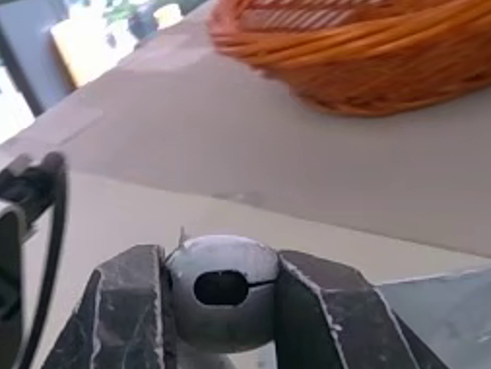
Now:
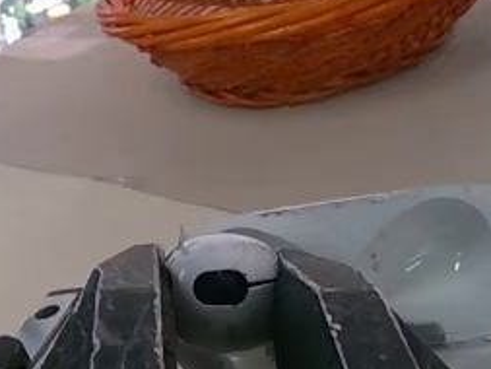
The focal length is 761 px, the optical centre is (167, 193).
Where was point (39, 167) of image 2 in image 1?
[160, 184]
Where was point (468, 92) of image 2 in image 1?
out of view
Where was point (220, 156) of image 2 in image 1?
[336, 169]
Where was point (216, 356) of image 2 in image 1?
on the gripper
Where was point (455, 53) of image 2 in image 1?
out of view
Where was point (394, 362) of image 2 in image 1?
on the gripper
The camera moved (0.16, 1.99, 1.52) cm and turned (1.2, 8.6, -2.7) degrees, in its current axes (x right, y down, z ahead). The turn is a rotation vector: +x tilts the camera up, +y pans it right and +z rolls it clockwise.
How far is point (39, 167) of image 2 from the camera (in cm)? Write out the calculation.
Match in image 1: (160, 184)
Lens distortion: small
With the camera's turn undone = (160, 184) rotated by (-1.2, -8.6, 2.7) degrees = (45, 197)
Shift in y = 197 - 167 = 30 px
Pixels from centre = 197 - 193 = 4 px
Depth = (focal length * move down - pixels from centre * move ahead) / shift = (761 * 1.99 - 4 * 1.52) / 30 = (1514.39 - 6.08) / 30 = 1508.31 / 30 = 50.3 cm
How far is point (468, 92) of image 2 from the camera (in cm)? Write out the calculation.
Match in image 1: out of view, so can't triangulate
Depth by eye ≈ 41.3 cm
